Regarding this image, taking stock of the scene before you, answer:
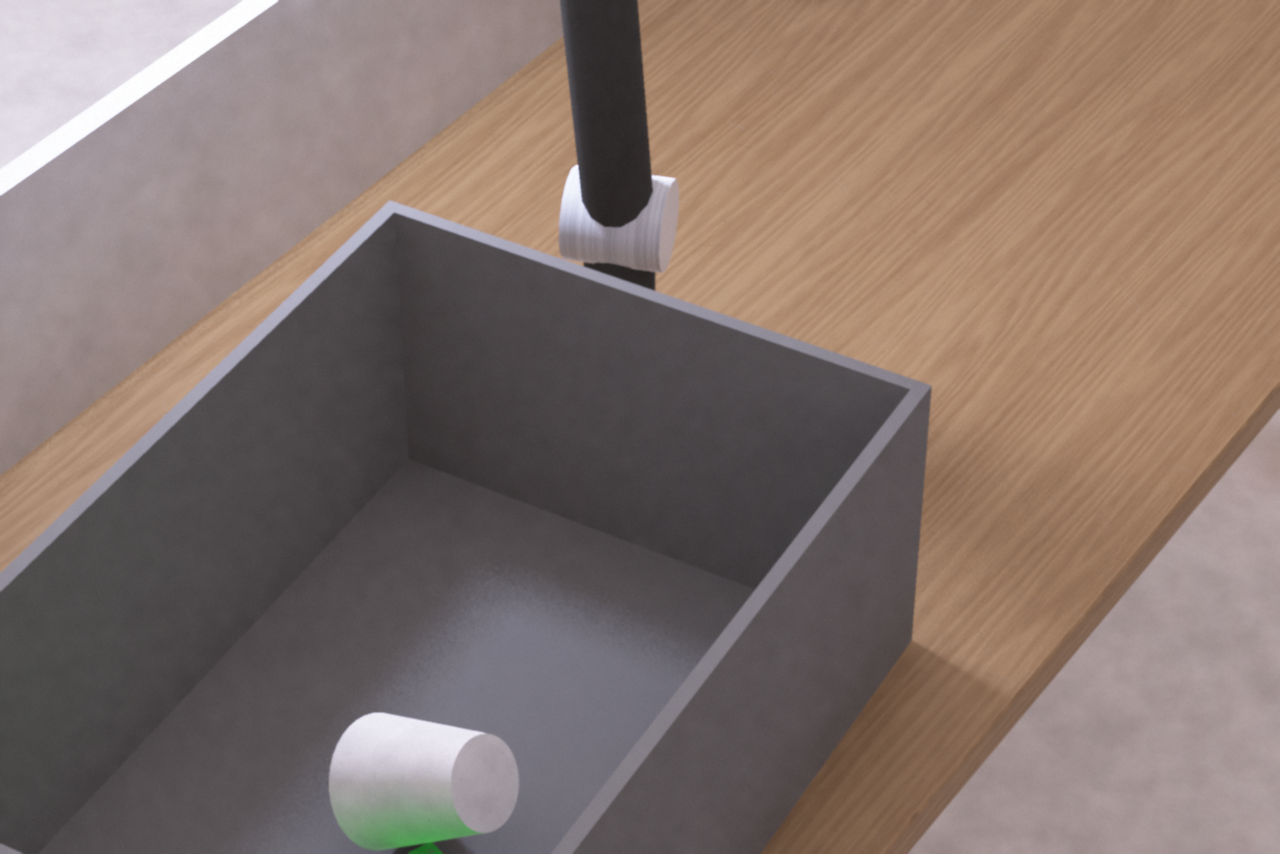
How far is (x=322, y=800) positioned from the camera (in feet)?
6.651

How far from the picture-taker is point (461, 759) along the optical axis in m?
1.915

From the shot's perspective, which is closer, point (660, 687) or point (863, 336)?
point (660, 687)

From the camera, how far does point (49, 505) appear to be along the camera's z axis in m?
2.246

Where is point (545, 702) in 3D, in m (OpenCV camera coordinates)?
(-0.062, 0.180, 2.094)

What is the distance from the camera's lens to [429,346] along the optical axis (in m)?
2.200

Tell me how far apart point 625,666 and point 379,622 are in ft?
0.558

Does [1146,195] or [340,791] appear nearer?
[340,791]

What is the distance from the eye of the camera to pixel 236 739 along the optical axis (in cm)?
206.8

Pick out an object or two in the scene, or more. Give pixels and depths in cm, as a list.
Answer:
- cup [419,782]: 191.9 cm

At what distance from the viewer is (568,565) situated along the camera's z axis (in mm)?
2195

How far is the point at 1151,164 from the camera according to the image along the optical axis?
2.562 meters

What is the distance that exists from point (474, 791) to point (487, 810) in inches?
0.64

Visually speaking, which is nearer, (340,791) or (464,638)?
(340,791)

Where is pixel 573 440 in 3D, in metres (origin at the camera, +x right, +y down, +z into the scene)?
(-0.045, 0.009, 2.182)

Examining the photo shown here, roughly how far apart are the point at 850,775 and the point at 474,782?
266 millimetres

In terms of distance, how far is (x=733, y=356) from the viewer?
2060 mm

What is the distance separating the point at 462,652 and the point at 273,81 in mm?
495
